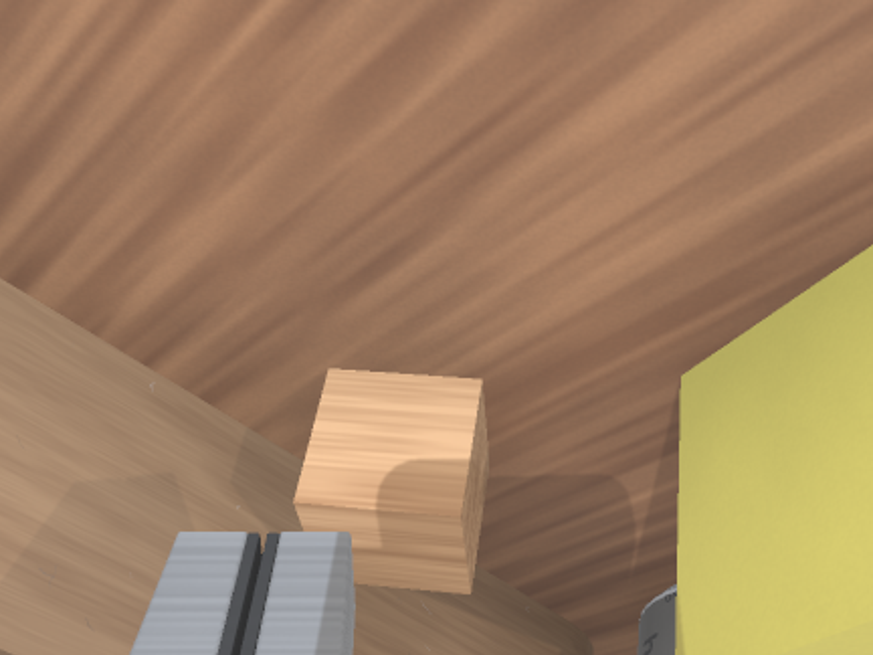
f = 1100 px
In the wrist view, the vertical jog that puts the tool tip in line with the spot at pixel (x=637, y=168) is 41 mm up.
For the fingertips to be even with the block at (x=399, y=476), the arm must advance 45 mm.
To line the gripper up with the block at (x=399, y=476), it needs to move 15 mm to the right.
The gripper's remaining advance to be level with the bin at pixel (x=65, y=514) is 42 mm.
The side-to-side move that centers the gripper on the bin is 44 mm to the left.
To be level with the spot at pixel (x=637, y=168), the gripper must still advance 40 mm.
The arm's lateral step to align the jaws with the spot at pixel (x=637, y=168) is 51 mm to the right.
